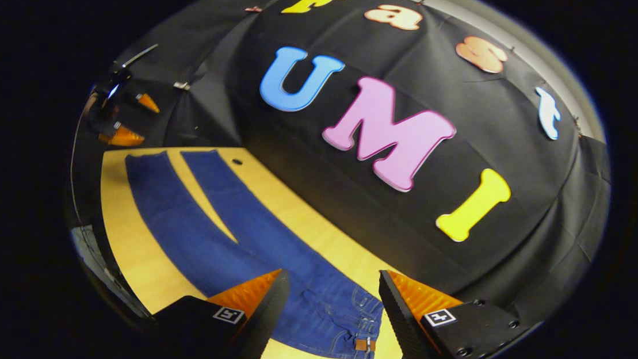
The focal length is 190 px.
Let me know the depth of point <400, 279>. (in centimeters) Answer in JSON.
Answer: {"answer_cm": 10.2}
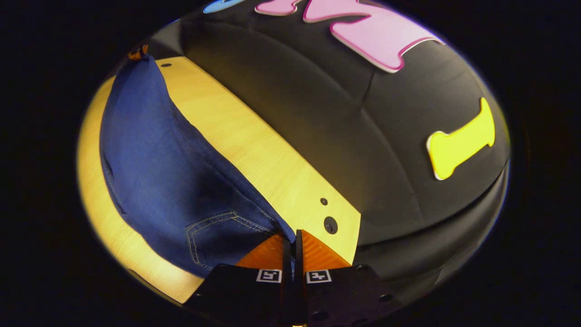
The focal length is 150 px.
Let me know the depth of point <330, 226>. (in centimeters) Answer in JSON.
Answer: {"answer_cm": 34.7}
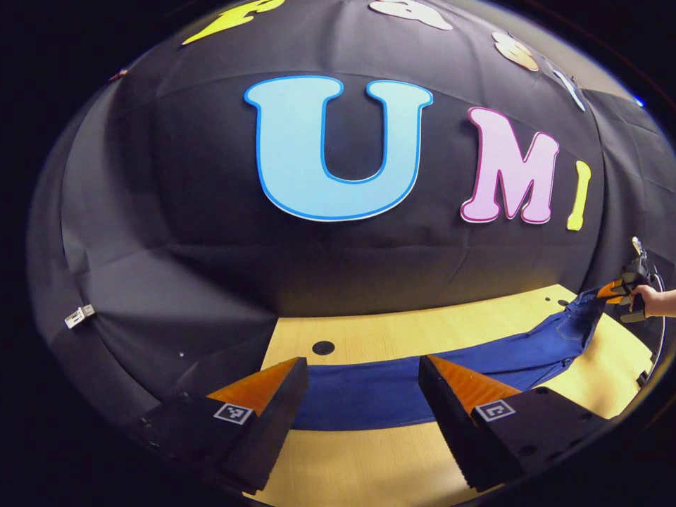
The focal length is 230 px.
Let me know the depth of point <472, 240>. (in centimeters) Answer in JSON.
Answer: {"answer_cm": 40.7}
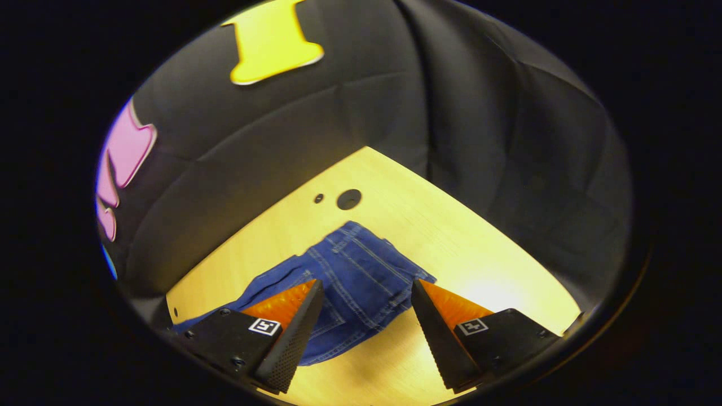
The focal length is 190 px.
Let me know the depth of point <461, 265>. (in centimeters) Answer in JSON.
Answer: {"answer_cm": 21.7}
